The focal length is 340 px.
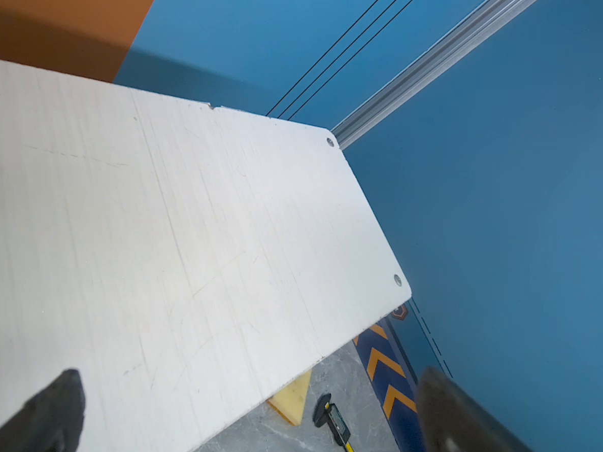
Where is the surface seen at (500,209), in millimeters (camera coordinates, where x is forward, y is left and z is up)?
(733, -382, 36)

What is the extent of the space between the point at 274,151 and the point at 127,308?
0.191 m

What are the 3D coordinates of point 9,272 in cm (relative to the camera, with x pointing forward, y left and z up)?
(12.5, 11.9, -1.8)

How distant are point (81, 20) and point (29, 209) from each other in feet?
1.001

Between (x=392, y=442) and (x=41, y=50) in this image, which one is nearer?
(x=41, y=50)

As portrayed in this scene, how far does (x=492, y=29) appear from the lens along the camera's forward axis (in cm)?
70.0

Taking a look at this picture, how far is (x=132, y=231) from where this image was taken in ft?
0.565

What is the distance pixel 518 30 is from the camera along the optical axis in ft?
2.238

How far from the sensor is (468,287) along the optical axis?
0.783 metres

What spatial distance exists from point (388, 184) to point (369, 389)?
443mm

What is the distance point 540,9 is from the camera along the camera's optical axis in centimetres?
66.1

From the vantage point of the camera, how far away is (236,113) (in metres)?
0.290

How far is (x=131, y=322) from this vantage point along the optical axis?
0.155 m

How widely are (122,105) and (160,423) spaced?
0.556ft

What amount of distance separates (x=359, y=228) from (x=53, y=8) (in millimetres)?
383

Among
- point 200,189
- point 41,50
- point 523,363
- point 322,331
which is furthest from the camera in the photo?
point 523,363

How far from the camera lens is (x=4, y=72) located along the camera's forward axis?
0.151 meters

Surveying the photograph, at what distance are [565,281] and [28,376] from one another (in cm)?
80.3

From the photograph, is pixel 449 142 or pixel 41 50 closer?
pixel 41 50

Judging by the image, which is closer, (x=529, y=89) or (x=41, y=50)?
(x=41, y=50)

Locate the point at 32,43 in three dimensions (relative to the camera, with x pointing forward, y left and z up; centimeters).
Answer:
(32.3, 29.8, 18.9)

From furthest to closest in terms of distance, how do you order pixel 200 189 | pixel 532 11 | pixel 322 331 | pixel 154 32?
pixel 532 11 > pixel 154 32 > pixel 322 331 > pixel 200 189

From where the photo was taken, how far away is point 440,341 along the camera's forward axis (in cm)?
82.8
